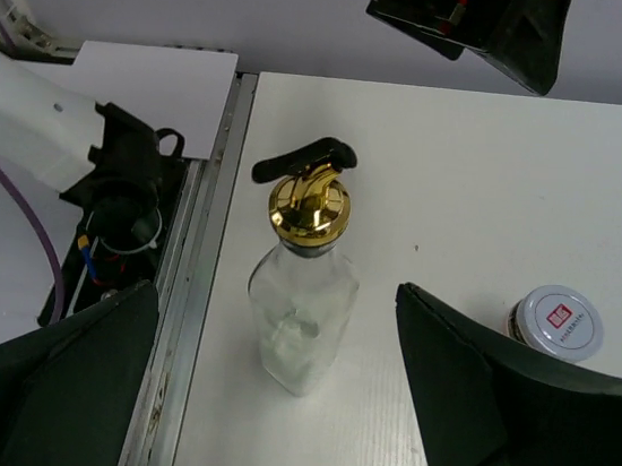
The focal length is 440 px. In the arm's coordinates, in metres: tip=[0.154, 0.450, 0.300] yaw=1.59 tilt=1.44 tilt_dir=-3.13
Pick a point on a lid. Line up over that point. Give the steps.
Lid: pixel (560, 324)
Spot straight below the gripper: (273, 427)
Error right in the picture ≈ 0.218 m
Error up in the picture ≈ 0.060 m
Picture right, in the arm's axes = (cos(yaw), sin(yaw)) = (cos(1.59), sin(1.59)) = (-0.019, 1.000)
Picture up, in the arm's axes = (-sin(yaw), cos(yaw)) = (-1.000, -0.019)
Move = error right · picture right + error up · picture up = 0.218 · (-0.019, 1.000) + 0.060 · (-1.000, -0.019) = (-0.064, 0.217) m
Target = tip + move = (0.154, 0.450) + (-0.064, 0.217) = (0.090, 0.667) m
Distance to move = √((-0.064)² + 0.217²) = 0.226 m
Lined up before the move (within 0.02 m)? 0.226 ≥ 0.02, so no
